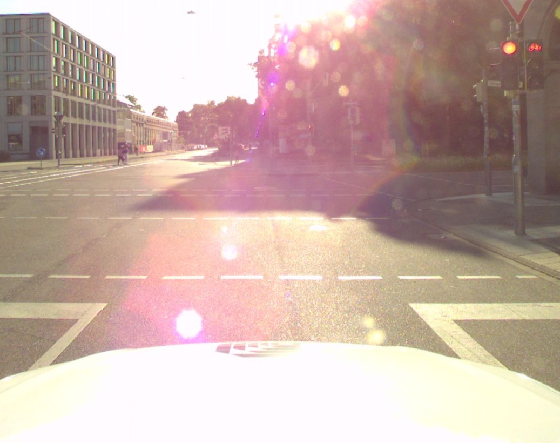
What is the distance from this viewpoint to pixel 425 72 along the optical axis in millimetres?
41454

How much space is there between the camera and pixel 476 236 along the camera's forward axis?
9.07m

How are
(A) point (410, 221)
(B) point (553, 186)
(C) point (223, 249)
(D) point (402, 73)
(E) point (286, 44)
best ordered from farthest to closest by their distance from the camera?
(E) point (286, 44), (D) point (402, 73), (B) point (553, 186), (A) point (410, 221), (C) point (223, 249)

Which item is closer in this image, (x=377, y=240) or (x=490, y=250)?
(x=490, y=250)

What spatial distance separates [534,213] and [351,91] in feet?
108

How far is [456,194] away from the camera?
16.0 meters

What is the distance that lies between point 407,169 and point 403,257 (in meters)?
17.9

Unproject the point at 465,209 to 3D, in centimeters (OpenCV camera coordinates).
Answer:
(409, -30, 1203)

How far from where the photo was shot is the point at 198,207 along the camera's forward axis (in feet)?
43.9

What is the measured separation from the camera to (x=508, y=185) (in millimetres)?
18483

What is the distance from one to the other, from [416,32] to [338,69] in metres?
7.45

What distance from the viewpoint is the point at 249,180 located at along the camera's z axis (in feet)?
72.0

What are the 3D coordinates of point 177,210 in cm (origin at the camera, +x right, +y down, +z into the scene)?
(-251, -27, 1260)

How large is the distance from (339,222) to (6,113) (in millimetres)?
75971

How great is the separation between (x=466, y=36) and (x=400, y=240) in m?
44.3

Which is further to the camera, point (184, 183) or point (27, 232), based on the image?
point (184, 183)

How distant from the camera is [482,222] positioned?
1034cm

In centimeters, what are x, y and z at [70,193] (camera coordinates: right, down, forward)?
(-698, -94, 1706)

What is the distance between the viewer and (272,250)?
7938 mm

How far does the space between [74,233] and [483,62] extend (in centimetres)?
4067

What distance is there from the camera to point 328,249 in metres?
8.00

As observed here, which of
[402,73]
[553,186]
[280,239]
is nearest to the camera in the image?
[280,239]

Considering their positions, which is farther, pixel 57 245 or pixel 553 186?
pixel 553 186
